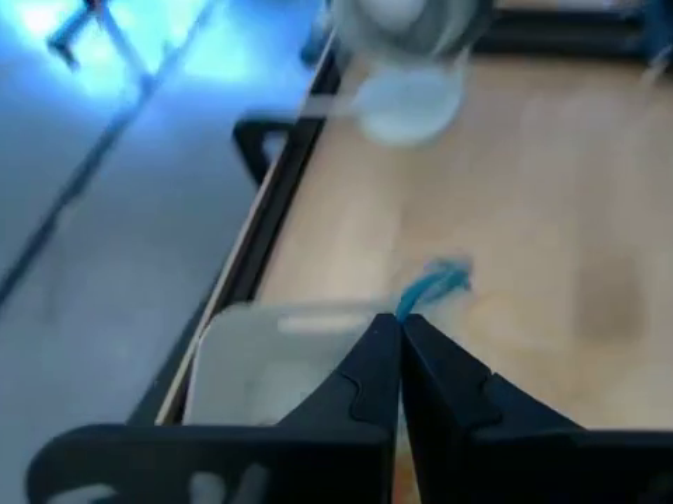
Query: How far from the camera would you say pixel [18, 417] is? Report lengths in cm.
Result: 123.3 centimetres
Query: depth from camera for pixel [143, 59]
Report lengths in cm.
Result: 199.0 centimetres
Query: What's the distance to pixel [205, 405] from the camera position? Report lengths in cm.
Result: 25.7 centimetres
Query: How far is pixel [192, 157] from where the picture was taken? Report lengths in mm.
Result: 1634 millimetres
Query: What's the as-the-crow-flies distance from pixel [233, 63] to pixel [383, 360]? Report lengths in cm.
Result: 199.7 centimetres
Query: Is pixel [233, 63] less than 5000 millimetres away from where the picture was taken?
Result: yes
